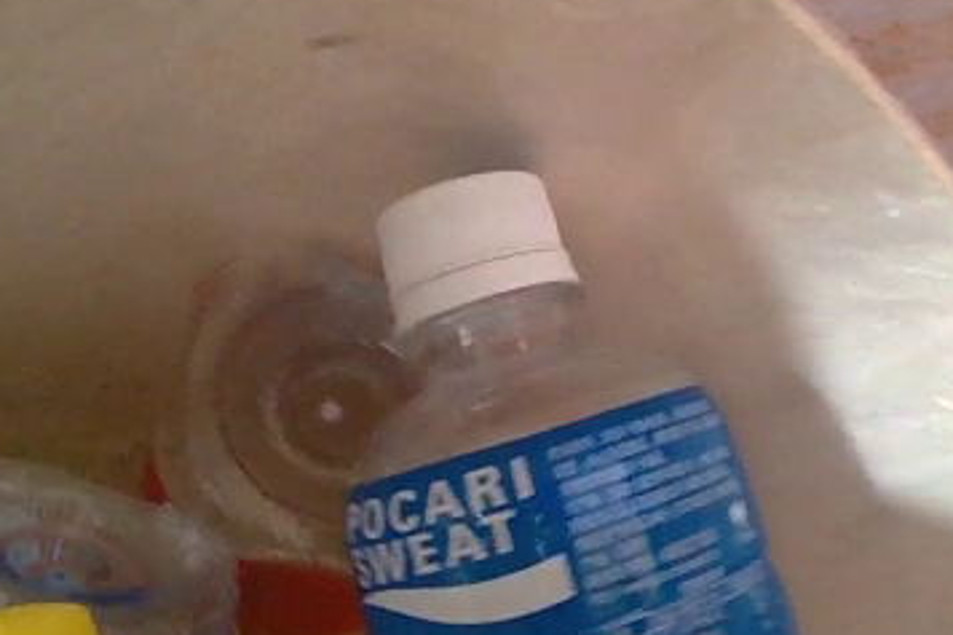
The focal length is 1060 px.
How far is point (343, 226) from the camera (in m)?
0.207
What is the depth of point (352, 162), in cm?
19.1
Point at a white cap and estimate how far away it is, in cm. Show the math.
Pixel: (467, 239)
Edge pixels: (453, 180), (486, 296)
Size in the image = √((486 - 453)² + (296 - 180)²) = 121 px
Actual size ≈ 2.0 cm
Distance = focal length × actual size / size in the image = 1060 × 2.0 / 121 = 17.5 cm
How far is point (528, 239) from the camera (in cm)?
16.9
